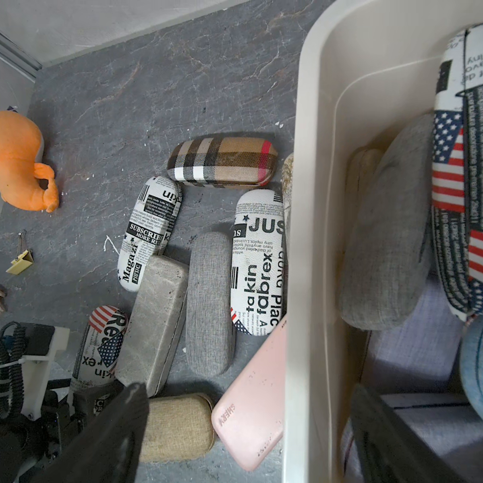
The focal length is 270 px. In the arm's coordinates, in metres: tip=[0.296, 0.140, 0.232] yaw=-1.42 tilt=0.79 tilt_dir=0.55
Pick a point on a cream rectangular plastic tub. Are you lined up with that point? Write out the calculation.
Cream rectangular plastic tub: at (302, 210)
Going straight down, the gripper lands at: (288, 372)
Offset right in the image ≈ 0.010 m
Offset up in the image ≈ 0.079 m
Image right, in the arm's axes = (cos(yaw), sin(yaw)) = (cos(-1.42), sin(-1.42)) = (0.150, -0.989)
Image up, in the arm's axes = (-sin(yaw), cos(yaw)) = (0.989, 0.150)
Move = offset right × image right + offset up × image up = 0.010 × (0.150, -0.989) + 0.079 × (0.989, 0.150) = (0.080, 0.002) m
New position = tip + move = (0.296, 0.140) + (0.080, 0.002) = (0.376, 0.142) m
Length of the move = √(0.080² + 0.002²) = 0.080 m
Lined up (within 0.02 m)? 0.080 ≥ 0.02, so no
